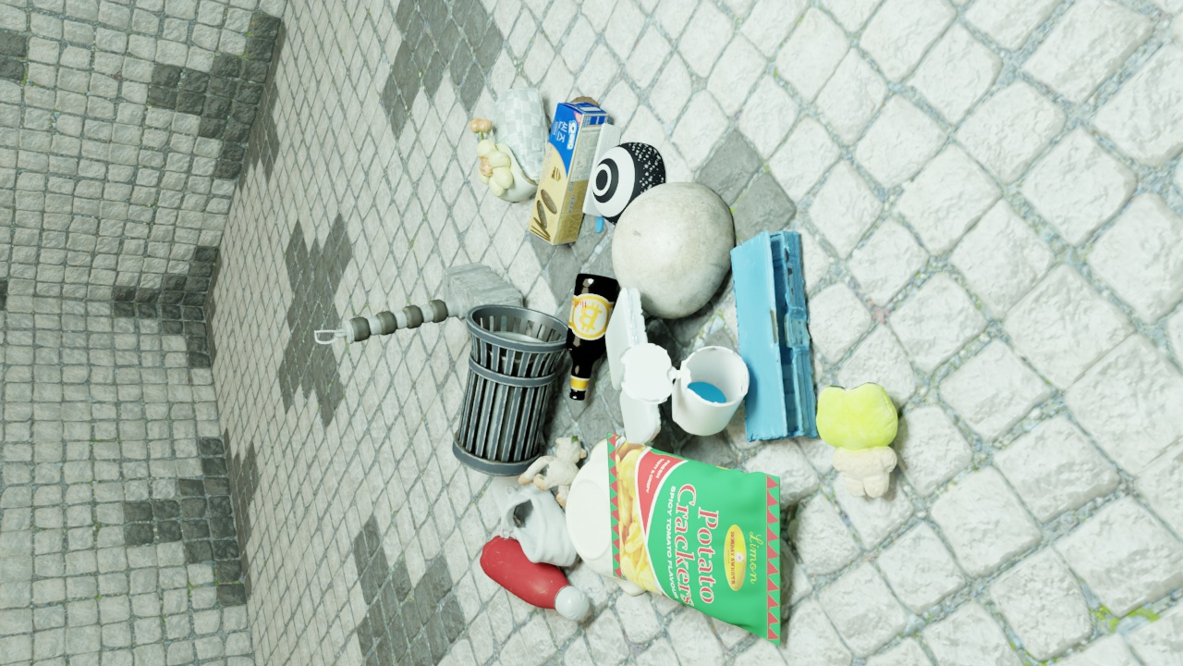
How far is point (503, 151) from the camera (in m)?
1.31
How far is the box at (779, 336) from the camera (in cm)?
94.8
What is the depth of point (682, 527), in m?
0.95
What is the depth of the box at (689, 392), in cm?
96.7
